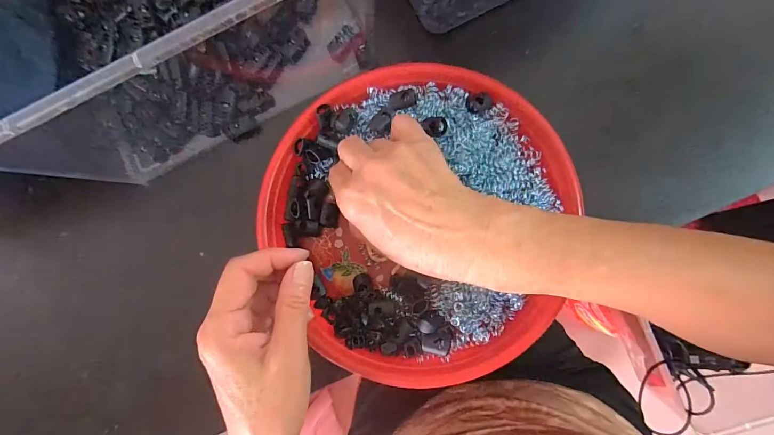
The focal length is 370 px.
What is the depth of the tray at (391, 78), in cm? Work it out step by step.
Edge pixels: (256, 207), (584, 207)
Actual size ≈ 25.7 cm
Apparent size = 584 − 256 = 328 px
Distance from the camera = focal length × actual size / apparent size = 370 × 25.7 / 328 = 29.0 cm
